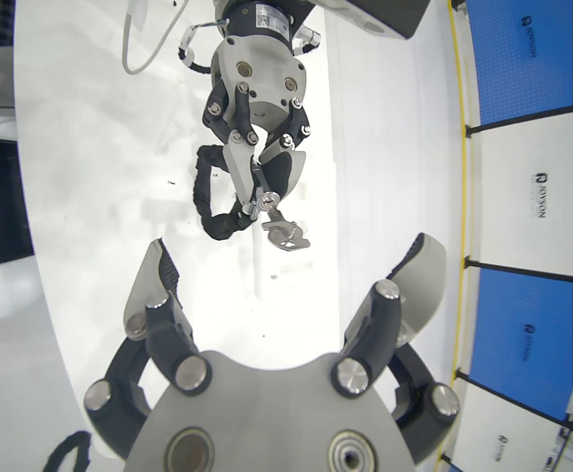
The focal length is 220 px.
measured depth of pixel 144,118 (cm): 36
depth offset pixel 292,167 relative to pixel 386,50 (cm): -141
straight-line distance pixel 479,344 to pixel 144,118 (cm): 368
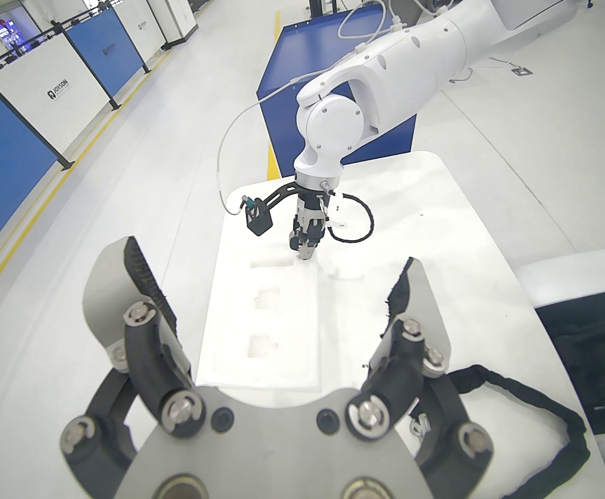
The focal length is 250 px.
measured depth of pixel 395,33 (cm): 30
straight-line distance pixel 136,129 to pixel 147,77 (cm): 209
